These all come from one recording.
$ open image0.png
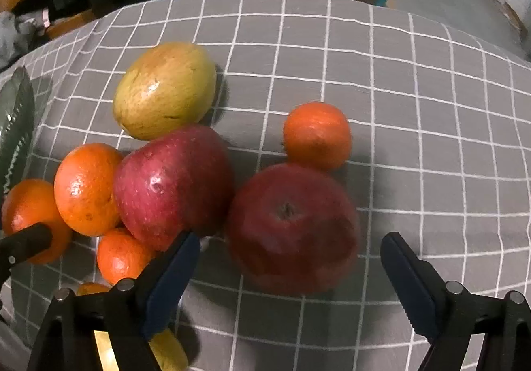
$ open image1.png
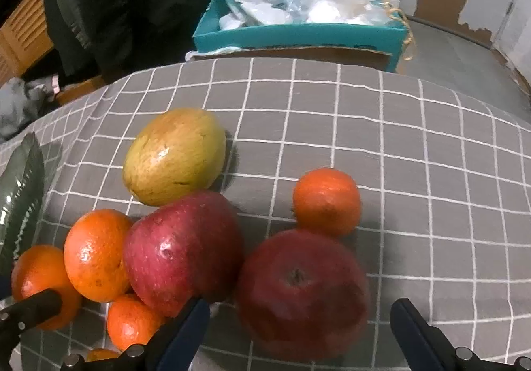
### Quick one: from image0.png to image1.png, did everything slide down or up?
down

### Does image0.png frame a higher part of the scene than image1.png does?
no

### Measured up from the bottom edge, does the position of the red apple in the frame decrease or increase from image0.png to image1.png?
decrease

